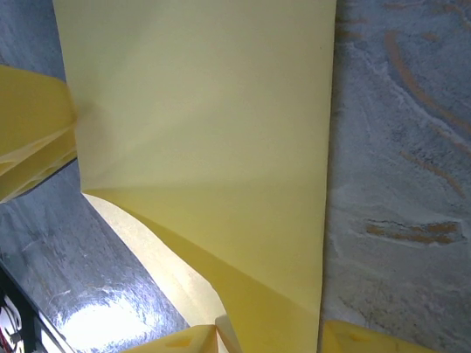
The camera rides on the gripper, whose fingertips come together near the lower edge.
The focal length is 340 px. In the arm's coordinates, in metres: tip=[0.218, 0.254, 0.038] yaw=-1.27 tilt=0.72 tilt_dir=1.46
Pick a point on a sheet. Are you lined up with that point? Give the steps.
Sheet: pixel (204, 131)
Going straight down, the gripper lands at: (312, 310)
Gap right in the picture: about -0.033 m
Gap up in the picture: about 0.057 m
Picture right, in the arm's axes = (cos(yaw), sin(yaw)) = (cos(-1.27), sin(-1.27)) = (0.296, -0.955)
Picture up, in the arm's axes = (-sin(yaw), cos(yaw)) = (0.955, 0.296)
Move = gap right * picture right + gap up * picture up = -0.033 * (0.296, -0.955) + 0.057 * (0.955, 0.296) = (0.045, 0.048) m
Target = tip + move = (0.218, 0.254) + (0.045, 0.048) = (0.263, 0.302) m
Distance to move = sqrt(0.045^2 + 0.048^2) = 0.066 m
Lined up (within 0.02 m)? 0.066 >= 0.02, so no
